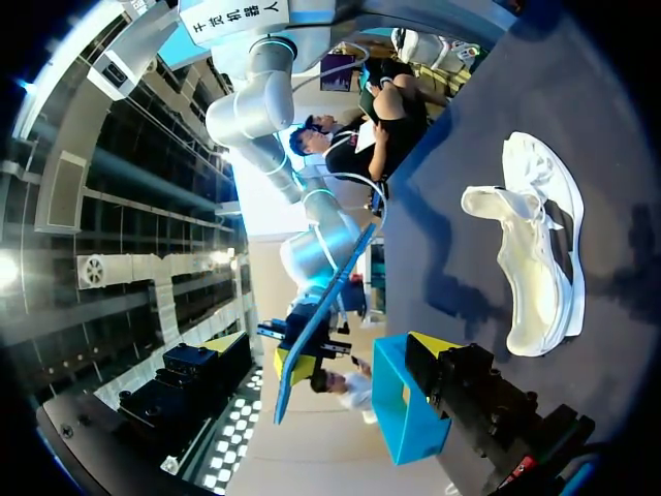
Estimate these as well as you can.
pixel (x=230, y=269) depth estimate	665 cm
distance camera to pixel (x=378, y=165)	122 cm
pixel (x=265, y=306) z-depth	251 cm
